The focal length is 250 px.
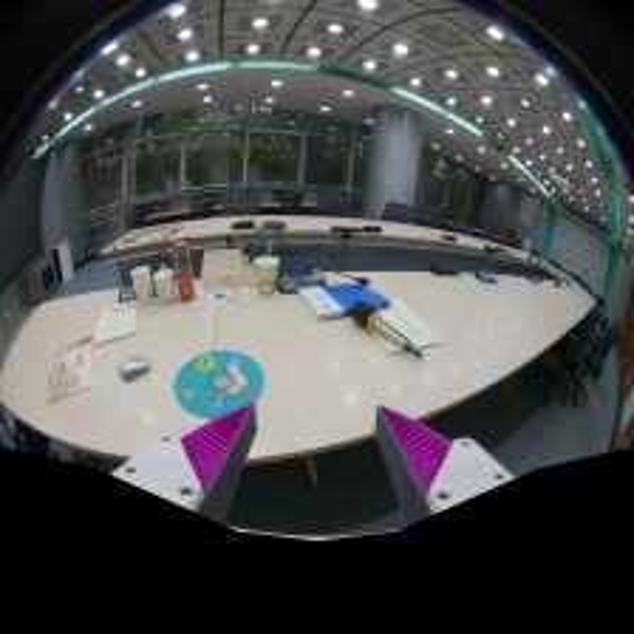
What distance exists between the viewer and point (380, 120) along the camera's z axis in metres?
3.342

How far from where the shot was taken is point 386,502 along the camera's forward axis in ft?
2.920

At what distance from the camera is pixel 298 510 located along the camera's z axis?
84.5 cm

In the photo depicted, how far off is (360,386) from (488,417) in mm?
1440

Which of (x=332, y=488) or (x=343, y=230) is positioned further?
(x=343, y=230)

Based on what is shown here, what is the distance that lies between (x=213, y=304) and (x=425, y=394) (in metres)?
0.745

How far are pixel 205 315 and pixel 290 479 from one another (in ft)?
2.785

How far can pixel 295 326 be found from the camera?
763mm

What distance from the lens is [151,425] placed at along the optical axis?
38.8 centimetres

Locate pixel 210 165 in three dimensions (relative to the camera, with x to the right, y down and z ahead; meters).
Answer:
(-2.254, -3.185, 4.161)

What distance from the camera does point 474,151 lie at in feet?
15.125

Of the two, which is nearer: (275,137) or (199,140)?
(199,140)

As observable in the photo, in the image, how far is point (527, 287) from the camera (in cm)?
159.4

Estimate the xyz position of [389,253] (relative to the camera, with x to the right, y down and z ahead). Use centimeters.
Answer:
(108.7, -95.3, 357.1)

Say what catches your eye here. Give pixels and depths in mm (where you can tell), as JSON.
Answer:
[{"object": "pale table", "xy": [341, 363], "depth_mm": 634}, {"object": "blue book", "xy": [355, 295]}]

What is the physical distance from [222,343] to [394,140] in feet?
14.766

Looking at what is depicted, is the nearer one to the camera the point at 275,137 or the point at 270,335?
the point at 270,335

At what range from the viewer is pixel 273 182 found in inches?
195.67
